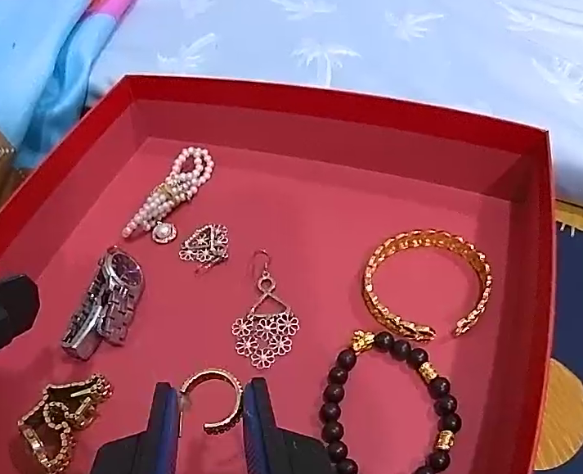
The image puts the point at column 87, row 86 at a depth of 11.9 in.
Taking depth into account, the point at column 423, row 291 and the point at column 564, row 396 are 3.1 in apart.
The point at column 96, row 16 lies at roughly 12.8 in from the camera.
From where the picture was taken, the point at column 564, row 396 is about 7.3 in away.
Along the depth axis, the point at column 323, row 174 lies beyond the point at column 423, row 291 by 2.1 in.
Taking depth into account, the point at column 87, row 86 and the point at column 523, row 130 are 10.2 in apart.
Along the camera's viewing axis, the point at column 496, row 227 is 9.6 in out.
